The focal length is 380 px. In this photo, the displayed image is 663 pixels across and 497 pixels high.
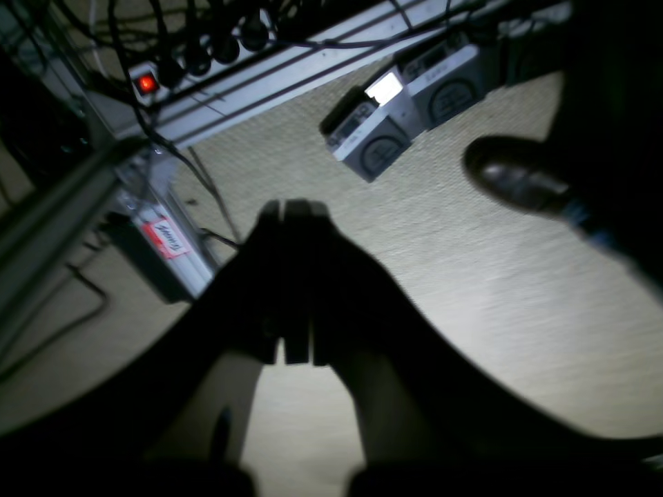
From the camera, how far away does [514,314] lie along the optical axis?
0.903 meters

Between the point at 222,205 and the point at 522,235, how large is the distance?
0.588m

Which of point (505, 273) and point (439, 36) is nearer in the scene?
point (439, 36)

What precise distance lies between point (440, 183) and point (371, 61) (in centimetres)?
26.5

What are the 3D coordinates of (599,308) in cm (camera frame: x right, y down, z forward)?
(62.0, 14.1, 92.4)

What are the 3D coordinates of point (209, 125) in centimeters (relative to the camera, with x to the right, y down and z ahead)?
(-18.1, -18.2, 54.8)

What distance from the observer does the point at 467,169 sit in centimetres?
68.6

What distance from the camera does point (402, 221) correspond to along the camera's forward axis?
2.414ft

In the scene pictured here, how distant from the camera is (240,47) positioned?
1.621ft

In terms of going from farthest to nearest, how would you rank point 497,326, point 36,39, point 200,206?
point 497,326 > point 200,206 > point 36,39

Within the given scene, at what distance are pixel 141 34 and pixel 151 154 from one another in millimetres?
160

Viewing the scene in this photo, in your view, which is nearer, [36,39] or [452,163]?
[36,39]

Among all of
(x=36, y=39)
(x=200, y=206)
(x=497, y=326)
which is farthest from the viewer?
(x=497, y=326)

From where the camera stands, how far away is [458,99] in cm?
58.4

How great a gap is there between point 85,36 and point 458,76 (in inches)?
20.28

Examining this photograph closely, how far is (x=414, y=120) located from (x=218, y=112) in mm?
297

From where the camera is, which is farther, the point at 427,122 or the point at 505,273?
the point at 505,273

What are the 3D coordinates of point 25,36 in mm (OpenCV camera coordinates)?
(-392, -272, 453)

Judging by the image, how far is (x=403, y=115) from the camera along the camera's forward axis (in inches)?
23.19

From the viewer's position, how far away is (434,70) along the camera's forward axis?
1.789 feet

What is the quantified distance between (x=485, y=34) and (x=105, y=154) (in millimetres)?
551

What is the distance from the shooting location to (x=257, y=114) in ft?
1.954

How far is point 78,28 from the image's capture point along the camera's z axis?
475 millimetres
